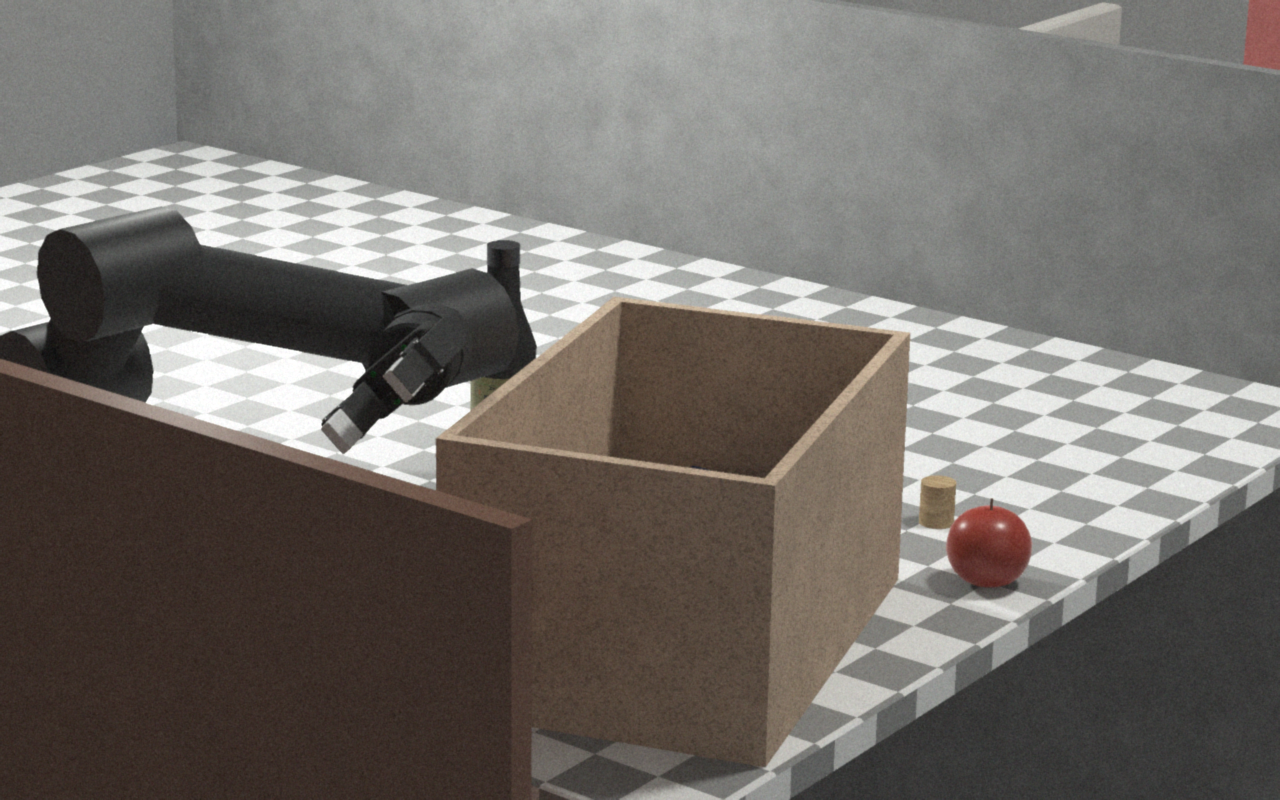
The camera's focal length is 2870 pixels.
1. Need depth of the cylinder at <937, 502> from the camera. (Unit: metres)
2.53 m.
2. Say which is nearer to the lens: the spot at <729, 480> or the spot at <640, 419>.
The spot at <729, 480>.
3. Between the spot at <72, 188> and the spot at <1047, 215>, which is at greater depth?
The spot at <72, 188>.
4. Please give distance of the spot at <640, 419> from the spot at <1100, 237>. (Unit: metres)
0.76 m.
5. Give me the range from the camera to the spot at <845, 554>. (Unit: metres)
2.24 m.
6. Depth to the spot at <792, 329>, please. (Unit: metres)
2.38 m.
